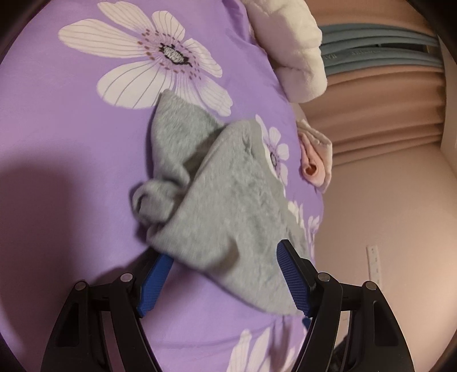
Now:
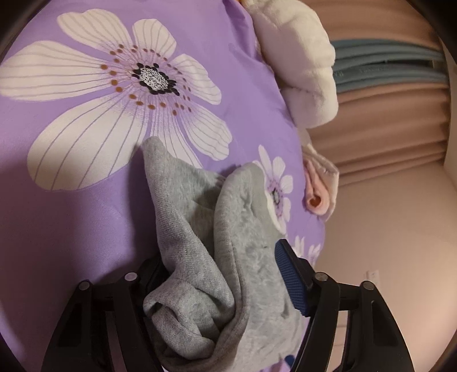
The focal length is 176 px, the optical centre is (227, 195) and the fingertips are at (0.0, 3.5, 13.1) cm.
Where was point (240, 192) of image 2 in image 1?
[242, 135]
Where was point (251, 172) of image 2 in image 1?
[250, 123]
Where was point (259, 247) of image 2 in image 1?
[259, 184]
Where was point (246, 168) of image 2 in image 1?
[246, 120]
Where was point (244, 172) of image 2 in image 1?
[244, 120]
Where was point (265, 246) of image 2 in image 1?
[264, 184]
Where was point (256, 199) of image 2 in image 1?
[255, 145]
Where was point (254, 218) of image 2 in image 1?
[254, 160]
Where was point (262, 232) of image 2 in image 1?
[261, 172]
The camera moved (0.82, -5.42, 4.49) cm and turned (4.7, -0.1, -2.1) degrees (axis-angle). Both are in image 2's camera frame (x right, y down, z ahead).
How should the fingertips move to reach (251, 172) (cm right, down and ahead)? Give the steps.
Same point in image 1: (250, 123)
Lens distortion: too large to triangulate
Depth ≈ 19.4 cm
Right of the camera = (x − centre x) × depth / focal length = (251 − 227) × 19.4 / 176 = 2.6 cm
Down from the camera = (y − centre y) × depth / focal length = (172 − 195) × 19.4 / 176 = -2.5 cm
Offset = (right, down, depth) − fingertips = (2.6, -2.5, 19.4) − (0.0, 3.5, 13.1) = (2.6, -6.0, 6.3) cm
Would closing now pinch that exact spot? no
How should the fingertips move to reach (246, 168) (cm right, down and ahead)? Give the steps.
Same point in image 1: (246, 120)
Lens distortion: too large to triangulate
Depth ≈ 18.6 cm
Right of the camera = (x − centre x) × depth / focal length = (246 − 227) × 18.6 / 176 = 2.0 cm
Down from the camera = (y − centre y) × depth / focal length = (168 − 195) × 18.6 / 176 = -2.9 cm
Offset = (right, down, depth) − fingertips = (2.0, -2.9, 18.6) − (0.0, 3.5, 13.1) = (2.0, -6.4, 5.5) cm
Would closing now pinch that exact spot? no
